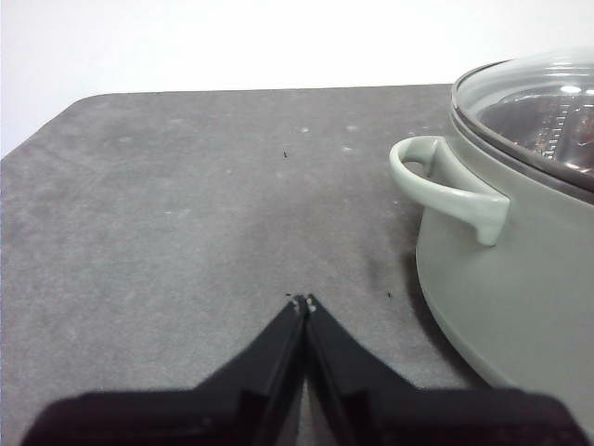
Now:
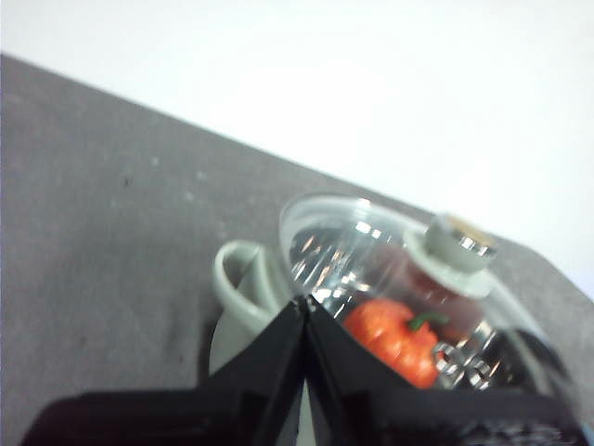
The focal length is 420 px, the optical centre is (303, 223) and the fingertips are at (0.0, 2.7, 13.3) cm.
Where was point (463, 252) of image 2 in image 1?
out of view
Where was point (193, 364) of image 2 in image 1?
[404, 296]
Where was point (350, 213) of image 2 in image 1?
[547, 74]
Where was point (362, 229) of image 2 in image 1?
[570, 91]
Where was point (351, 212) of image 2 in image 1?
[548, 72]
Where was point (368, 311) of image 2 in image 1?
out of view
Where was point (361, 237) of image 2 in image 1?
[572, 101]
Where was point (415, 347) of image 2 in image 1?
out of view
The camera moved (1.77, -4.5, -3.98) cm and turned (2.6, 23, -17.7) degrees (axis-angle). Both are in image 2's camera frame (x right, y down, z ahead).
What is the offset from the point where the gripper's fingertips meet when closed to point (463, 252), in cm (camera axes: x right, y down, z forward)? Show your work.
Match in image 1: out of view, so can't triangulate
Depth ≈ 26.9 cm
Right of the camera = (x − centre x) × depth ÷ focal length = (463 − 303) × 26.9 ÷ 420 = 10.2 cm
Down from the camera = (y − centre y) × depth ÷ focal length = (252 − 223) × 26.9 ÷ 420 = 1.9 cm
Offset = (right, down, depth) − fingertips = (10.2, 1.9, 26.9) − (0.0, 2.7, 13.3) = (10.2, -0.8, 13.6) cm
Between the fingers? no
